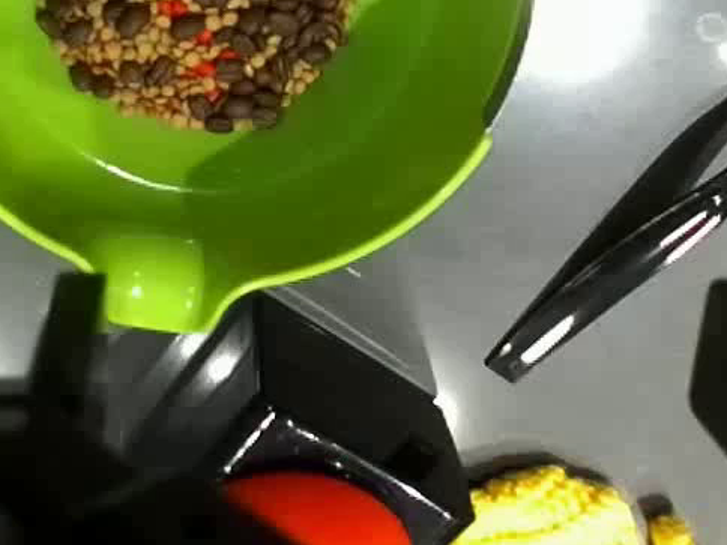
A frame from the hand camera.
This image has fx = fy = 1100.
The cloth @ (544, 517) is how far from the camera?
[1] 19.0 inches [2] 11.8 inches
[1] 19.0 inches
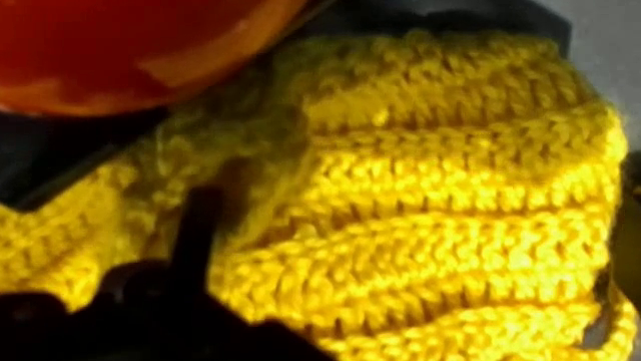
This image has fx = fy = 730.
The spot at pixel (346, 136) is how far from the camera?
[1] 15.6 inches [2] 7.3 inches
[2] 7.3 inches
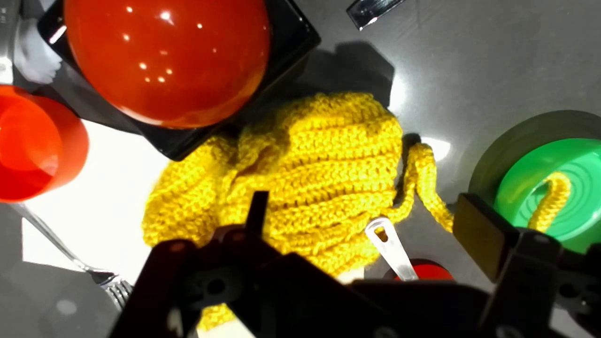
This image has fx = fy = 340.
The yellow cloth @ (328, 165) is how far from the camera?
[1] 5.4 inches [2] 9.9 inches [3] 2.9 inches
[2] 9.9 inches
